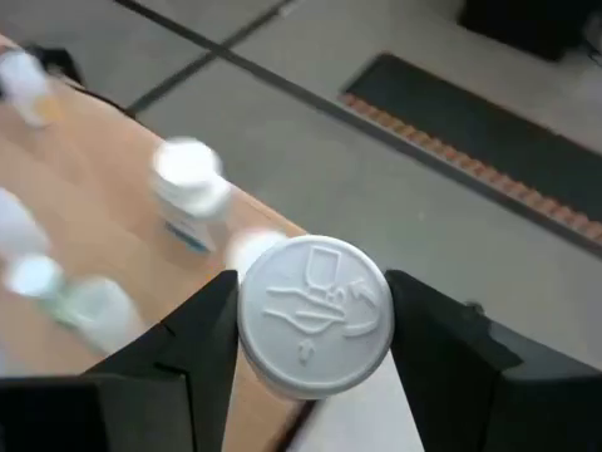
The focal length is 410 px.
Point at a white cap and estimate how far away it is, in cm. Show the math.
Pixel: (315, 314)
Endpoints: (308, 236), (323, 396)
Apparent size = √((323 − 308)² + (396 − 236)²) = 161 px
Actual size ≈ 3.8 cm
Distance from the camera = focal length × actual size ÷ apparent size = 410 × 3.8 ÷ 161 = 9.7 cm
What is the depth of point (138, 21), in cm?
214.7
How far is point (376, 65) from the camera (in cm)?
204.1
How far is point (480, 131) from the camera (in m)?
1.837
